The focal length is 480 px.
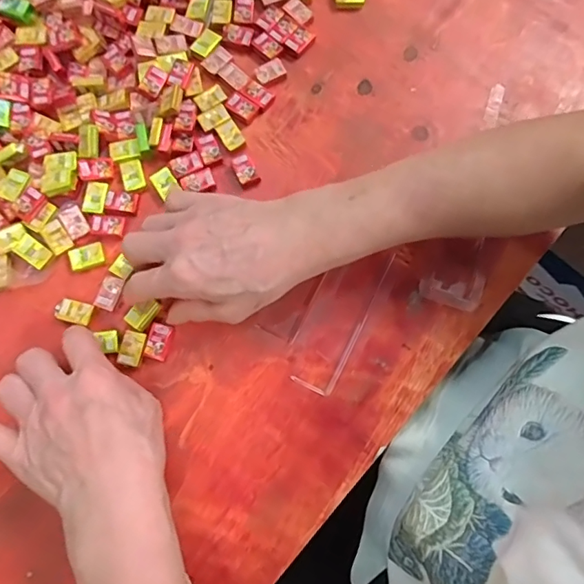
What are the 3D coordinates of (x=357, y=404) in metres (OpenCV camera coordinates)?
(0.048, 0.082, 0.352)

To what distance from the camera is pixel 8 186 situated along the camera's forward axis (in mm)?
377

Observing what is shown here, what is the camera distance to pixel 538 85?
0.410 metres

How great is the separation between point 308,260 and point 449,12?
292 millimetres

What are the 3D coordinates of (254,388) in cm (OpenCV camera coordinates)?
(-2.8, 7.1, 35.5)

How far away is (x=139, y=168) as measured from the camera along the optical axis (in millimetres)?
389

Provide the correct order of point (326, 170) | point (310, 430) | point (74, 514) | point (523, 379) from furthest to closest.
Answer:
point (326, 170)
point (310, 430)
point (523, 379)
point (74, 514)

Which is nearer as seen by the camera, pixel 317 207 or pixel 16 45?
pixel 317 207

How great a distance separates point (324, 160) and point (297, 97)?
0.203 ft

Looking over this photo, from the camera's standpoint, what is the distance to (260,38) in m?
0.415

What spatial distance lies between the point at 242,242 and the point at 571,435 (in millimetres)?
218

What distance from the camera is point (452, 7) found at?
0.429 m

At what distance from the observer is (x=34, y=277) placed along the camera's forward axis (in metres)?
0.373

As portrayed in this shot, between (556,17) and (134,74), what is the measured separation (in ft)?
1.219

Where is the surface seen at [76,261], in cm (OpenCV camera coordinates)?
(-16.8, -2.4, 37.3)

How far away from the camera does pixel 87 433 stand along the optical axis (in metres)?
0.275

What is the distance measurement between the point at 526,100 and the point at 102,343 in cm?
39.8

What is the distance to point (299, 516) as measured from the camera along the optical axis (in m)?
0.336

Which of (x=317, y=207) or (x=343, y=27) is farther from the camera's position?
(x=343, y=27)

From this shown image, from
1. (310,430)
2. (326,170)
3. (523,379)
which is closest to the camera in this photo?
(523,379)

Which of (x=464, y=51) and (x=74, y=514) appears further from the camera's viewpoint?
(x=464, y=51)

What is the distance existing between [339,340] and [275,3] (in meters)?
0.303

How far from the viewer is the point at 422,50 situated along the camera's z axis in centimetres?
42.1
